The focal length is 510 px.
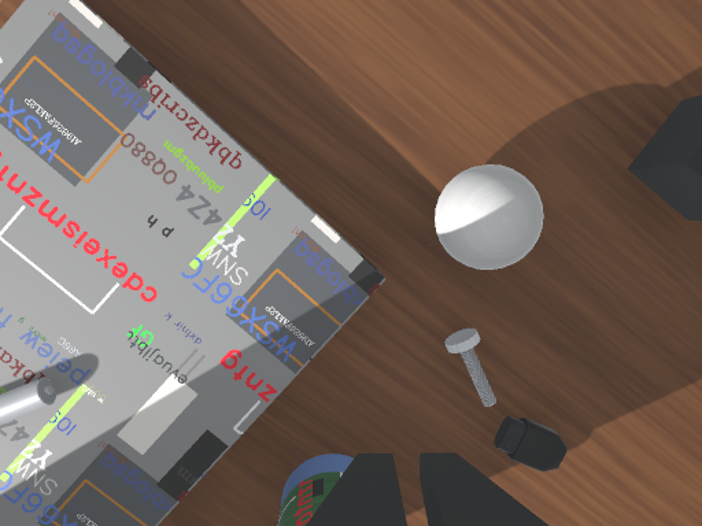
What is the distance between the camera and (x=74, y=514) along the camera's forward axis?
0.202 m

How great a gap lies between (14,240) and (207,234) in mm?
69

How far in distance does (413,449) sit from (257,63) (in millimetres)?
176

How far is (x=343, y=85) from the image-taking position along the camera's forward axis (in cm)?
20.6

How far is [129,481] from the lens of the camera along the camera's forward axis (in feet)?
0.662

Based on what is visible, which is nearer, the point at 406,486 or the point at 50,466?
the point at 50,466

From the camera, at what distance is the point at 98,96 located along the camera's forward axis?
182 millimetres

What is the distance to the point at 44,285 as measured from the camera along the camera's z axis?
19.0 centimetres

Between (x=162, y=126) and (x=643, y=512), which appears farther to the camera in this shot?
(x=643, y=512)

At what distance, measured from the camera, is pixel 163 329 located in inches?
7.66

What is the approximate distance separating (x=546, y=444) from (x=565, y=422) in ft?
0.059

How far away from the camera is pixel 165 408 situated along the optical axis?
19.9 cm

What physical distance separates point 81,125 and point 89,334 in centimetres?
7.7

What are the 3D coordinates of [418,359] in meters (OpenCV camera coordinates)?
(0.029, 0.042, 0.223)

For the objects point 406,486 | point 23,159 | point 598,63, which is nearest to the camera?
point 23,159

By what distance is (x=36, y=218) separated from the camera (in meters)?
0.187

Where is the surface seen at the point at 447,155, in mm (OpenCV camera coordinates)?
(40, -44, 212)
